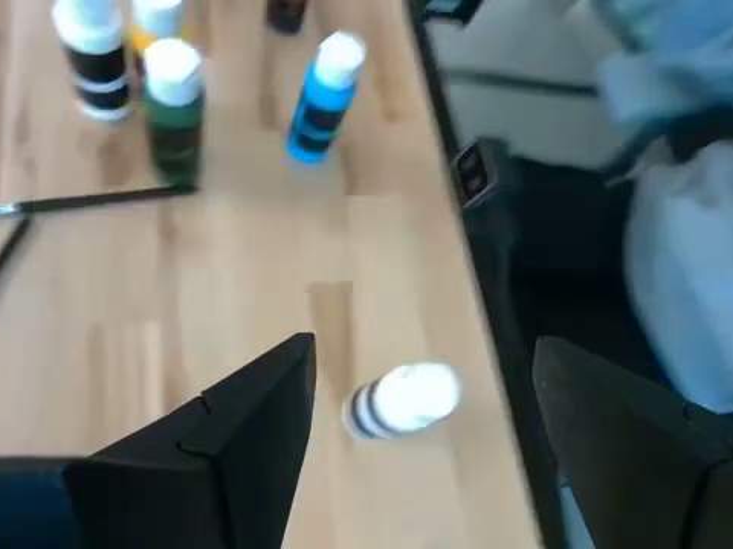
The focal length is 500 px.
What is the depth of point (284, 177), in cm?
36.6
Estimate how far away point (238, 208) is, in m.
0.344
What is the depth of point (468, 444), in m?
0.341
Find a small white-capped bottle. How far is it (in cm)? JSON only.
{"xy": [405, 400], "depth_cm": 24.1}
